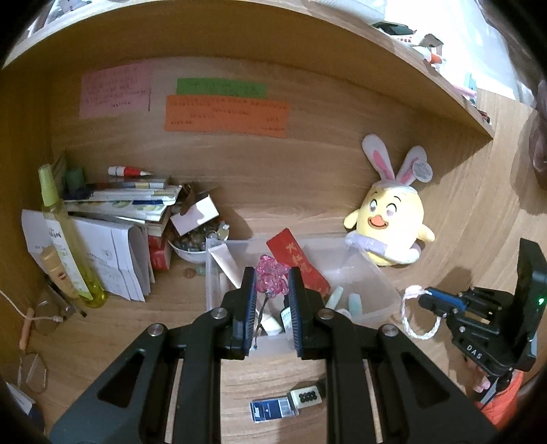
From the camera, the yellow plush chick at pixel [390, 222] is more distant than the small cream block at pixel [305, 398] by 194 millimeters.
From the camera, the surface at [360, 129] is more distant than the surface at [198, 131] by 69 millimeters.
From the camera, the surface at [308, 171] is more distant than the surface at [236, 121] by 87 millimeters.
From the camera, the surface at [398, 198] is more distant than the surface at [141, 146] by 68 millimeters.
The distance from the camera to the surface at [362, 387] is 39 millimeters.
